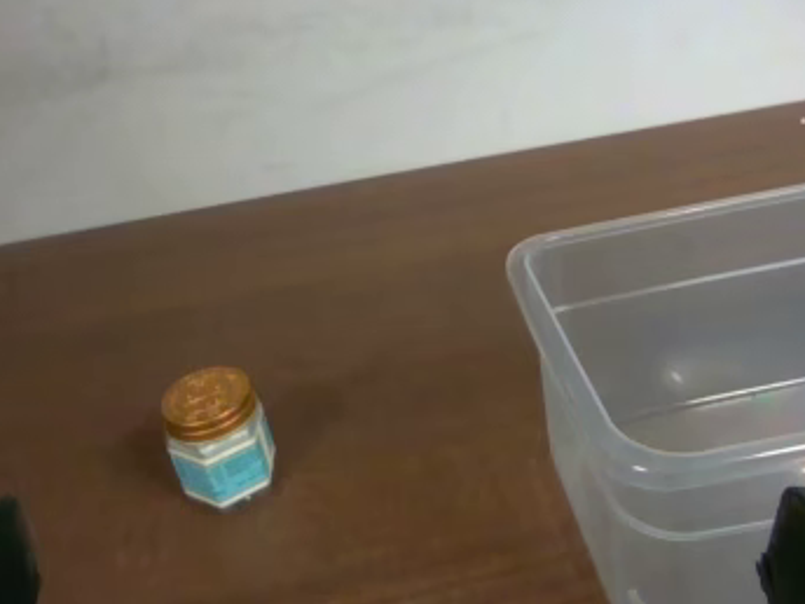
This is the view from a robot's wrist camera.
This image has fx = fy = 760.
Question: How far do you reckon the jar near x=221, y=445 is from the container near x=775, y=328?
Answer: 9.6 in

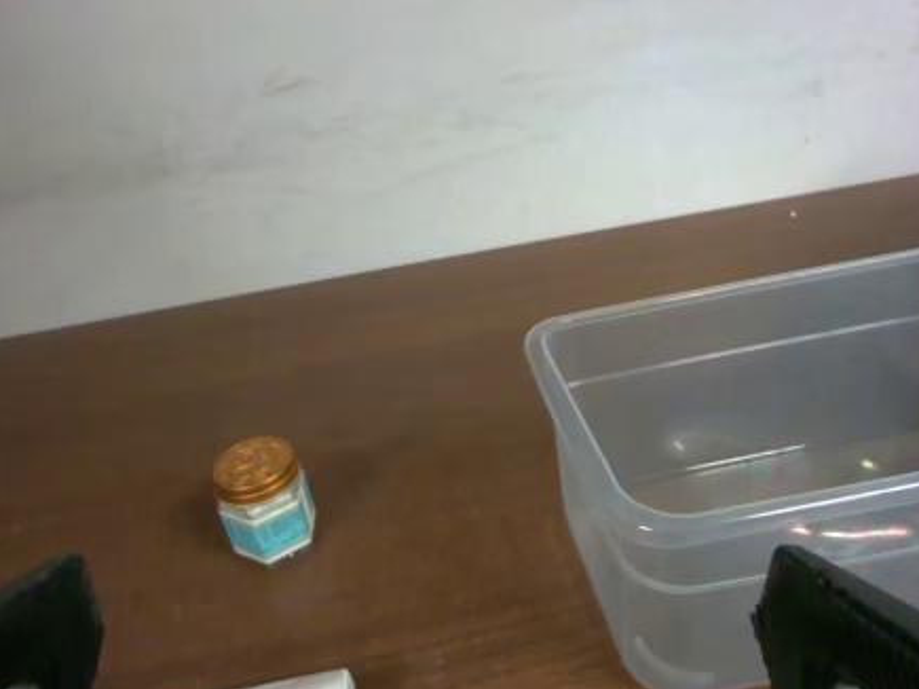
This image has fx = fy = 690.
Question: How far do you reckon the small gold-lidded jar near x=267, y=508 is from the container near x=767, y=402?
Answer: 9.6 in

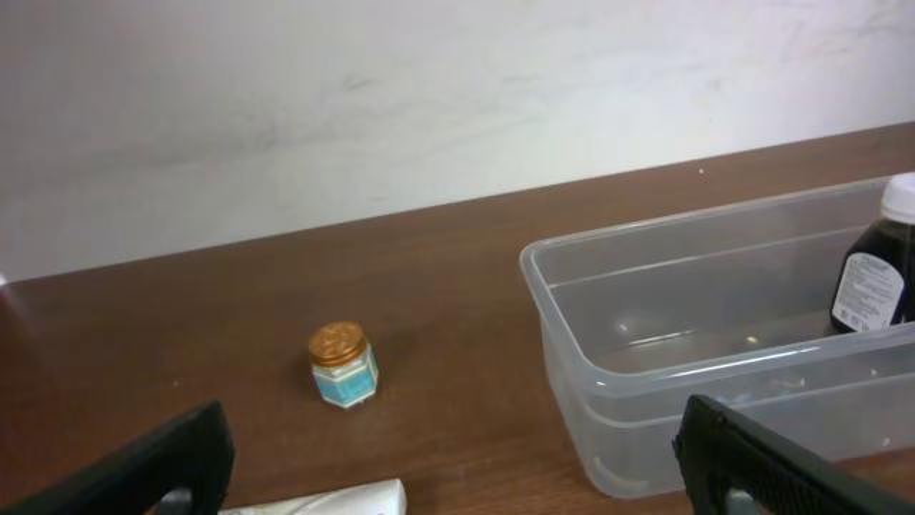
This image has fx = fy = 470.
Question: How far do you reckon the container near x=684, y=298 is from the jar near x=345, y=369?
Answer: 9.6 in

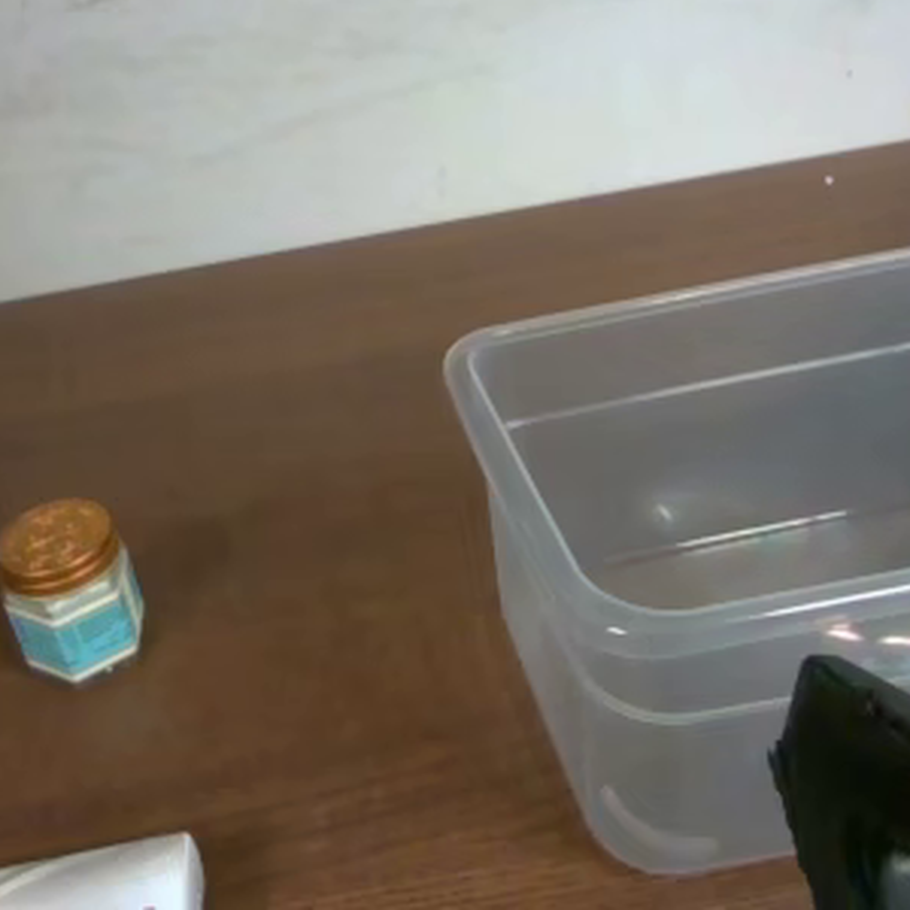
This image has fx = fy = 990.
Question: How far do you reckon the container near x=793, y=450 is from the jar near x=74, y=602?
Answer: 9.6 in

